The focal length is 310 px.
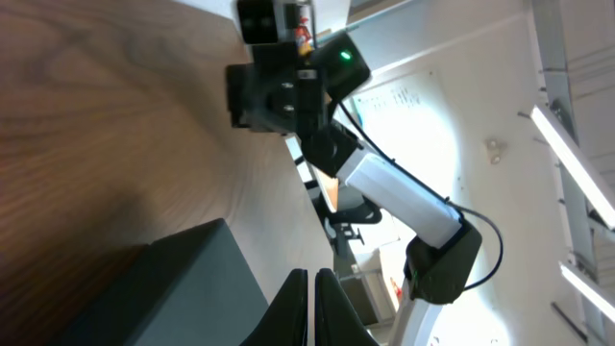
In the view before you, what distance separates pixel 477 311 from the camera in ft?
13.141

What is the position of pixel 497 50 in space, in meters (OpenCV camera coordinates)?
(1.832, -1.202, 3.022)

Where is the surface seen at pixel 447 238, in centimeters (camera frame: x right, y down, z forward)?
(18.3, 8.7, 41.4)

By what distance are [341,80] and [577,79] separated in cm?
318.2

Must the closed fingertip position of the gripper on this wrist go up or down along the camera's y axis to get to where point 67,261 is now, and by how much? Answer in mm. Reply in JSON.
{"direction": "down", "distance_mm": 31}

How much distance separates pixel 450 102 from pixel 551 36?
0.956m

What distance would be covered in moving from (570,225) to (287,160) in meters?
3.994

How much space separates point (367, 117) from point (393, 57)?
0.662 meters

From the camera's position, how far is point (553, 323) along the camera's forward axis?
3.930 meters

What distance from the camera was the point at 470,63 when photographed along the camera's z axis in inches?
121.78

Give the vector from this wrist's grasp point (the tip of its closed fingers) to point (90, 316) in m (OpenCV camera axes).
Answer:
(-0.145, 0.062, 0.111)

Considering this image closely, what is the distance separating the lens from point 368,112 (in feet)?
11.097

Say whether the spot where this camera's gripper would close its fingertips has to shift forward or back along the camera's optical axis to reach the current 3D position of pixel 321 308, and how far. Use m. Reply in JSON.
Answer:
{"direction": "back", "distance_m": 0.027}

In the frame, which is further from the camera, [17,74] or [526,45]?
[526,45]

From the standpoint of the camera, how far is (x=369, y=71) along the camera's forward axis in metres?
0.373

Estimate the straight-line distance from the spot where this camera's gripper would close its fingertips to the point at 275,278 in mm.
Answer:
490

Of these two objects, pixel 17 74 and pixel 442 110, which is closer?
pixel 17 74

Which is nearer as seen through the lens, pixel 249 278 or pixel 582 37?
pixel 249 278

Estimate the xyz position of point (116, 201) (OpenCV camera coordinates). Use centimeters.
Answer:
(-17.7, 2.6, 28.5)

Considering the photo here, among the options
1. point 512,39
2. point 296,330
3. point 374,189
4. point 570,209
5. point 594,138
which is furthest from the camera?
point 570,209

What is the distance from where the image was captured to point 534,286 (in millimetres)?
3819

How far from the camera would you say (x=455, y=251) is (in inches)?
15.89

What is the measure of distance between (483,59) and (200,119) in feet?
11.024

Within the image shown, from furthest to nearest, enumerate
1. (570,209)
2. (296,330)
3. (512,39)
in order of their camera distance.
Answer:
(570,209) → (512,39) → (296,330)

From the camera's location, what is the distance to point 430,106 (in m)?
3.285

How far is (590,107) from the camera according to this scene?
262.7 centimetres

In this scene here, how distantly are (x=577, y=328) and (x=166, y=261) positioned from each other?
534.9 centimetres
